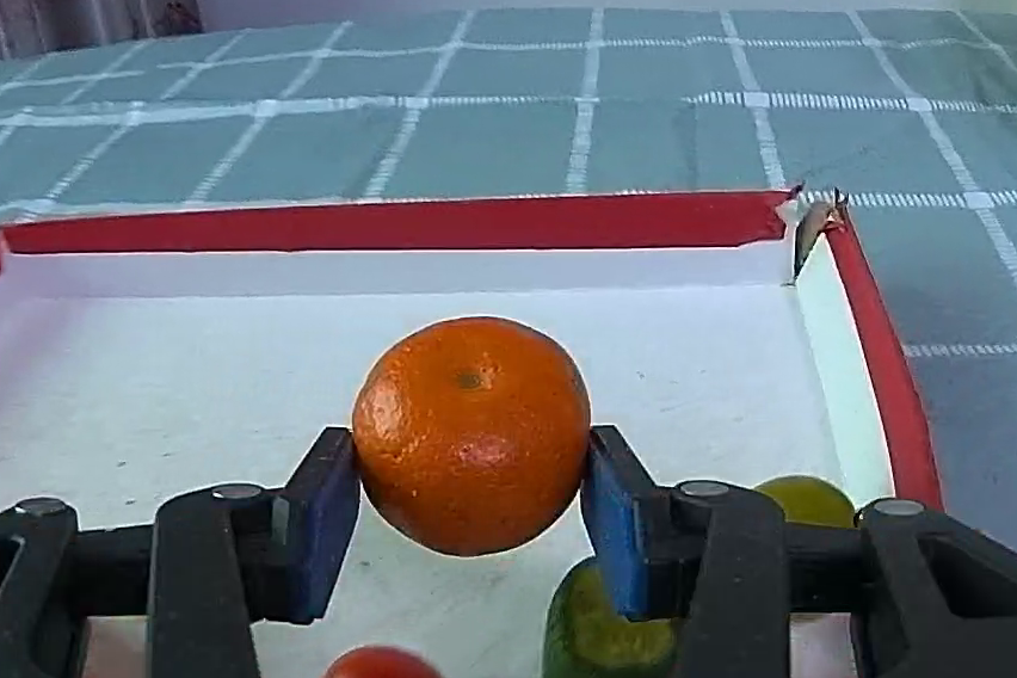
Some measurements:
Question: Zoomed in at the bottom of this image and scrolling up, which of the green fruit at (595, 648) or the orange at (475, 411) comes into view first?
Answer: the green fruit

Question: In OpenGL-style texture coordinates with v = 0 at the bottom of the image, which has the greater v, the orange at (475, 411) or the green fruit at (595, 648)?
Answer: the orange

